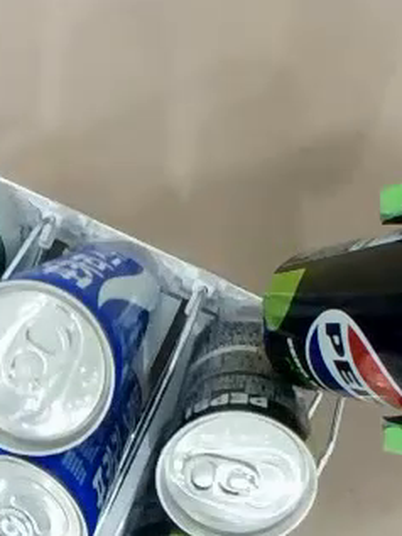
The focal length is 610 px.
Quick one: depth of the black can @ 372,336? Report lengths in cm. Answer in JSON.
{"value_cm": 13}
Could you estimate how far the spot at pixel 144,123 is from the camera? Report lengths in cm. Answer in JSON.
{"value_cm": 30}
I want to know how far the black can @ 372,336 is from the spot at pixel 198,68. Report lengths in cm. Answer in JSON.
{"value_cm": 20}
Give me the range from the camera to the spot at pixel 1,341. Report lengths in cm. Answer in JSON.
{"value_cm": 17}
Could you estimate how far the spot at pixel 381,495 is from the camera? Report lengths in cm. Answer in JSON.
{"value_cm": 32}
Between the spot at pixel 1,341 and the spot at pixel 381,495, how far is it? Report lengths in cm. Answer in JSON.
{"value_cm": 25}
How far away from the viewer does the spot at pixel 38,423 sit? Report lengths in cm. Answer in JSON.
{"value_cm": 17}
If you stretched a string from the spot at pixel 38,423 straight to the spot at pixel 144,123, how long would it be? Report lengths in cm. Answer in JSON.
{"value_cm": 17}
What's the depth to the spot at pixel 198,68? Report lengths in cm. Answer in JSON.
{"value_cm": 29}
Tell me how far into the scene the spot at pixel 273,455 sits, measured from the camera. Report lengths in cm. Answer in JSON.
{"value_cm": 19}
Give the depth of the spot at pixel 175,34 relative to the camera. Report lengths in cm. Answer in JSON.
{"value_cm": 29}
